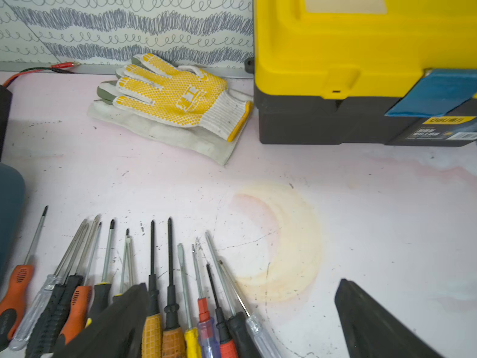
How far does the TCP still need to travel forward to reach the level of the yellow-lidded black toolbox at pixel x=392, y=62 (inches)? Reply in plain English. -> Approximately 5.4 inches.
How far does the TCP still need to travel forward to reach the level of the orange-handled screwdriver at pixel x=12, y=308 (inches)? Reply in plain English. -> Approximately 3.3 inches.
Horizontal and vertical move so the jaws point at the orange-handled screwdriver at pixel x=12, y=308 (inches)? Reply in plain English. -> Move 10.5 inches to the left and 5.7 inches down.
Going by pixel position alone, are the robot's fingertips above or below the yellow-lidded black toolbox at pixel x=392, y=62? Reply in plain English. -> In the shot, the robot's fingertips are below the yellow-lidded black toolbox at pixel x=392, y=62.
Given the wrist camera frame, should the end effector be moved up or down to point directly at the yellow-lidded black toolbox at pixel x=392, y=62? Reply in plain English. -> Up, as the camera sees it.
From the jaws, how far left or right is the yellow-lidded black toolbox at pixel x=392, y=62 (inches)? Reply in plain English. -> Something like 5.2 inches to the right.
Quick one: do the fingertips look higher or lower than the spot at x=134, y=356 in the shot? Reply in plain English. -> In the shot, the fingertips appear higher than the spot at x=134, y=356.
